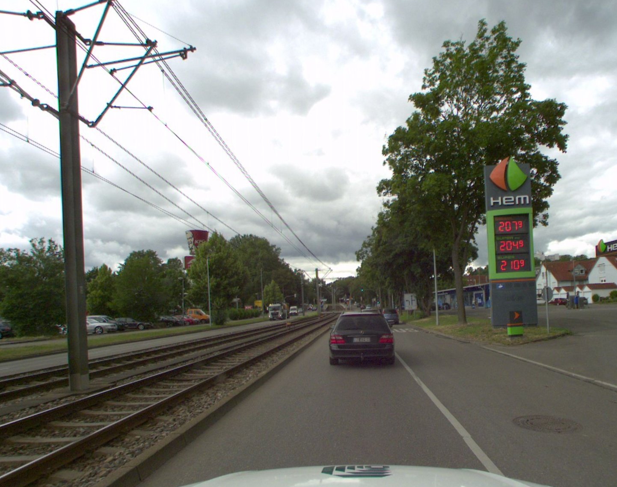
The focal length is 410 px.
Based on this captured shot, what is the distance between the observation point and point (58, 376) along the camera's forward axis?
37.6 feet

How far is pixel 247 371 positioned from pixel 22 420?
4.76 metres

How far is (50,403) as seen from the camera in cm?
720

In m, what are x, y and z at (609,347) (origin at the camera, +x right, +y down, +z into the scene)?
(8.95, 2.99, 11.17)

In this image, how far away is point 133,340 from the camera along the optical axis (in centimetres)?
3021

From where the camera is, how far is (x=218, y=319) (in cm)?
5453

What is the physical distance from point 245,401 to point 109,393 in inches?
100

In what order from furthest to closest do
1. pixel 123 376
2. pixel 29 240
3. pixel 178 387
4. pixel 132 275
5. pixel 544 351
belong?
pixel 132 275 > pixel 29 240 > pixel 544 351 > pixel 123 376 > pixel 178 387

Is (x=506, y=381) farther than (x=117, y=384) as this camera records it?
No

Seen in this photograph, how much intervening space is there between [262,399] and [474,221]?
2106cm

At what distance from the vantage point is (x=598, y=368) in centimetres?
853

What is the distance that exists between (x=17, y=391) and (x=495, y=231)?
18.0m

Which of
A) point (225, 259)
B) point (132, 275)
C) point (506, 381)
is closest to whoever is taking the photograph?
point (506, 381)

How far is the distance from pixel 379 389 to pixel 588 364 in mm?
5736

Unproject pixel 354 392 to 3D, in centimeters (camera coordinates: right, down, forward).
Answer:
(86, 270, 729)

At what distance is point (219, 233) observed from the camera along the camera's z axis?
55.4 metres

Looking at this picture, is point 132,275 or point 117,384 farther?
point 132,275

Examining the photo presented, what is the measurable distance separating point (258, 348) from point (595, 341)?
12569 millimetres

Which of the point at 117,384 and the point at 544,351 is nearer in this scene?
the point at 117,384

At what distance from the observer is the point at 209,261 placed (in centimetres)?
5299

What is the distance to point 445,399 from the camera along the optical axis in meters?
6.46

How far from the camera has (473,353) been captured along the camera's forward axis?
12568mm

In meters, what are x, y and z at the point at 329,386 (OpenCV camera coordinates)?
(0.43, 2.81, 7.94)
